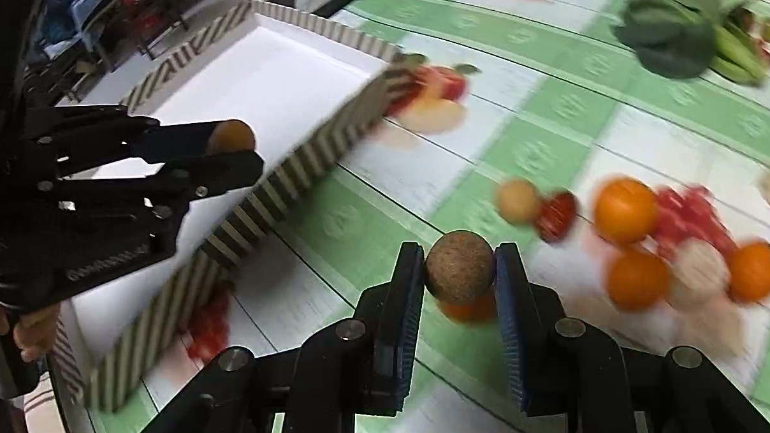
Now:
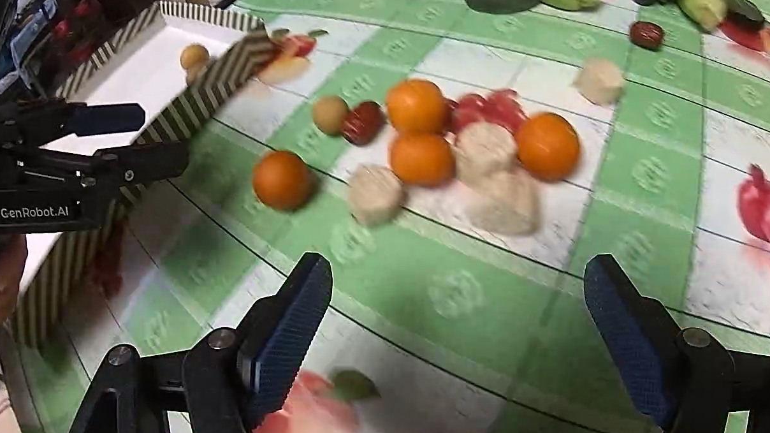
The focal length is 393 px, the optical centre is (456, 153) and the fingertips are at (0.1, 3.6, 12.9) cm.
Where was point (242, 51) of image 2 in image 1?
[381, 87]
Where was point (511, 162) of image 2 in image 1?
[722, 289]
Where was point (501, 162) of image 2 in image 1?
[715, 291]
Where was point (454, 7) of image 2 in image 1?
[623, 61]
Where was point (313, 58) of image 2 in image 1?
[468, 106]
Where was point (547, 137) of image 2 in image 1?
[760, 268]
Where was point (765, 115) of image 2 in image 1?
out of view
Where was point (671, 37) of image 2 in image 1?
out of view
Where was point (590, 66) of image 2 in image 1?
out of view
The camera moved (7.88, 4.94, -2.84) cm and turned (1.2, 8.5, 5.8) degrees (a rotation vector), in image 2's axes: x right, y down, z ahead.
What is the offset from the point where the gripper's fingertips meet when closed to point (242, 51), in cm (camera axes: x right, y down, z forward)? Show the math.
Match in image 1: (381, 87)
Lens distortion: too large to triangulate
Depth ~ 26.5 cm
Right of the camera ~ -16.6 cm
Down from the camera ~ -7.9 cm
Offset = (right, down, depth) - fingertips = (-16.6, -7.9, 26.5) - (0.1, 3.6, 12.9) = (-16.7, -11.5, 13.6) cm
Would the fingertips close on that exact spot? no
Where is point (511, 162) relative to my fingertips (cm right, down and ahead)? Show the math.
Match in image 1: (722, 289)
Lens distortion: too large to triangulate
Depth ~ 18.6 cm
Right of the camera = (x - centre x) * depth / focal length = (511 - 456) * 18.6 / 393 = 2.6 cm
Down from the camera = (y - centre y) * depth / focal length = (162 - 153) * 18.6 / 393 = 0.4 cm
Offset = (right, down, depth) - fingertips = (2.6, 0.4, 18.6) - (0.1, 3.6, 12.9) = (2.5, -3.2, 5.7) cm
Would the fingertips close on that exact spot? no
